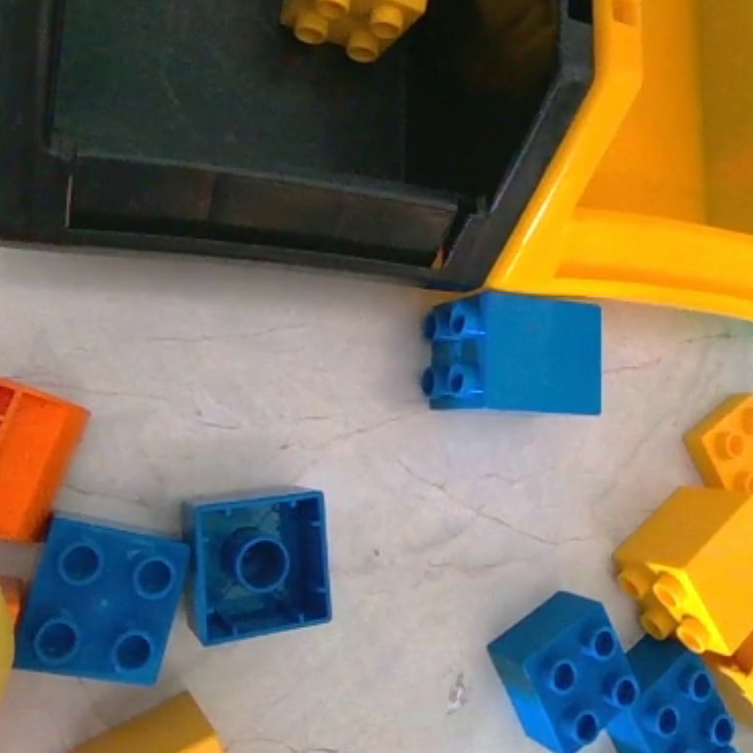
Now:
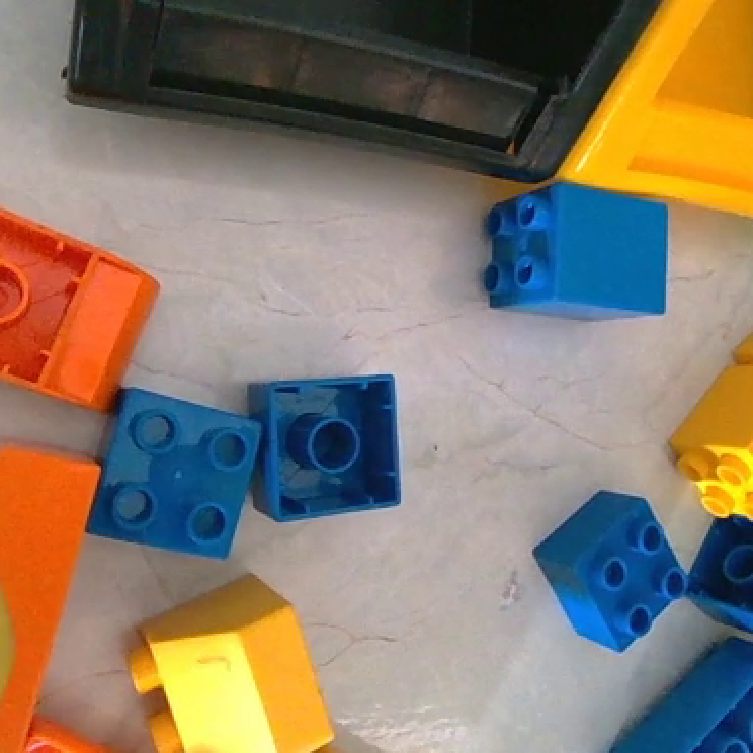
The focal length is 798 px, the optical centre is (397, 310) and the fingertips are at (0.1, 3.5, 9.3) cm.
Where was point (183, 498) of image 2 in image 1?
[107, 629]
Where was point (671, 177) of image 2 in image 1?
[600, 280]
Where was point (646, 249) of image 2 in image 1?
[578, 353]
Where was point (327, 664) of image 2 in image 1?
out of view
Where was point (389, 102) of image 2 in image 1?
[311, 226]
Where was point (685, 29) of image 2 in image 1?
[597, 147]
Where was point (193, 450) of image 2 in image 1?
[117, 579]
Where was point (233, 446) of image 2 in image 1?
[158, 573]
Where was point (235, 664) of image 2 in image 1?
out of view
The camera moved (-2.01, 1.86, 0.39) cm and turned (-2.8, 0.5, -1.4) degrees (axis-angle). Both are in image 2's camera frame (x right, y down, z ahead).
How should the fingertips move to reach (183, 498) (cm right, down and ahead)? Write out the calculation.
In image 1: (107, 629)
Lens distortion: small
Without the rotation = (107, 629) rotated by (2.8, -0.5, 1.4) degrees = (97, 578)
Parallax in x = 97 - 183 = -86 px
Pixels from centre = 97 - 397 = -300 px
Depth = (focal length * move right - pixels from centre * move ahead) / parallax = (798 * (-2.01) - (-300) * 0.39) / (-86) = (-1603.98 - (-117)) / (-86) = -1486.98 / (-86) = 17.3 cm
Right of the camera = (x - centre x) * depth / focal length = (183 - 397) * 17.3 / 798 = -4.6 cm
Down from the camera = (y - centre y) * depth / focal length = (498 - 310) * 17.3 / 798 = 4.1 cm
From the fingertips = (right, down, depth) - fingertips = (-4.6, 4.1, 17.3) - (0.1, 3.5, 9.3) = (-4.7, 0.6, 8.0) cm
Between the fingers? no
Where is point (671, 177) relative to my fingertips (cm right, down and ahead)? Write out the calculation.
In image 1: (600, 280)
Lens distortion: small
Without the rotation = (600, 280) rotated by (2.8, -0.5, 1.4) degrees = (594, 246)
Parallax in x = 594 - 671 = -77 px
Pixels from centre = 594 - 397 = 197 px
Depth = (focal length * move right - pixels from centre * move ahead) / parallax = (798 * (-2.01) - 197 * 0.39) / (-77) = (-1603.98 - 76.83) / (-77) = -1680.81 / (-77) = 21.8 cm
Right of the camera = (x - centre x) * depth / focal length = (671 - 397) * 21.8 / 798 = 7.5 cm
Down from the camera = (y - centre y) * depth / focal length = (177 - 310) * 21.8 / 798 = -3.6 cm
From the fingertips = (right, down, depth) - fingertips = (7.5, -3.6, 21.8) - (0.1, 3.5, 9.3) = (7.4, -7.1, 12.5) cm
Between the fingers? no
